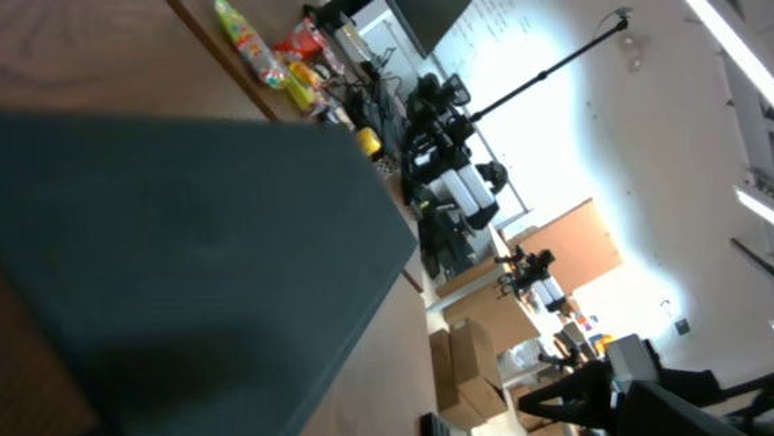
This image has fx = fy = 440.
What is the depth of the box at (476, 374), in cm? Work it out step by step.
Real span ≈ 65.3 cm
Edges: (464, 322), (486, 418)
Span in the image = √((486 − 464)² + (418 − 322)²) = 98 px
Depth = focal length × real span ÷ span in the image = 440 × 65.3 ÷ 98 = 293.2 cm
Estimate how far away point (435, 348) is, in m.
3.048
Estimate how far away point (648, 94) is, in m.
3.531
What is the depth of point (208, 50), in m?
0.709
